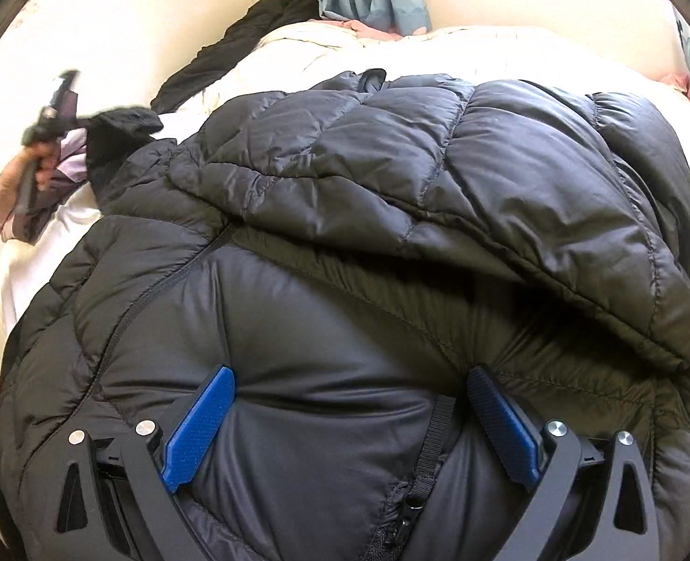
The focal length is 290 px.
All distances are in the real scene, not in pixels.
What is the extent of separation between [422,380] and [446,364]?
0.039ft

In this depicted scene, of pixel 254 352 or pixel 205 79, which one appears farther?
pixel 205 79

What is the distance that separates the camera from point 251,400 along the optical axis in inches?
4.22

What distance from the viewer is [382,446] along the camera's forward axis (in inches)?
3.46

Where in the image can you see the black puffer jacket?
[351,244]

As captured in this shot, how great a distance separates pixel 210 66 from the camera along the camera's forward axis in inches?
19.74

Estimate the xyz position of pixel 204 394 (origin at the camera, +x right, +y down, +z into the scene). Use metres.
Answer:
(-0.049, 0.039, 0.085)

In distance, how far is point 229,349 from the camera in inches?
4.61

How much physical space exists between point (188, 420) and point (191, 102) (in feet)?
2.355

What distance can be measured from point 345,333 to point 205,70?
2.458 feet

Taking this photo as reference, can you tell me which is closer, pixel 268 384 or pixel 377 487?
pixel 377 487

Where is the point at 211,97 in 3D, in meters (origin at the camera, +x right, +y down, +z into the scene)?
(-0.310, -0.423, 0.508)

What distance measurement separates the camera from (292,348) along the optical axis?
0.109 meters

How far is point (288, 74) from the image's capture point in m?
0.496

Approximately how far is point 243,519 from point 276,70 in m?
0.695

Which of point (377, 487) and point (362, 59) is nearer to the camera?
point (377, 487)

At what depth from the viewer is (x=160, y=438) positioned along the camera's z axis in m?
0.061

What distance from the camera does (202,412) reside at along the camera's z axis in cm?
8.0
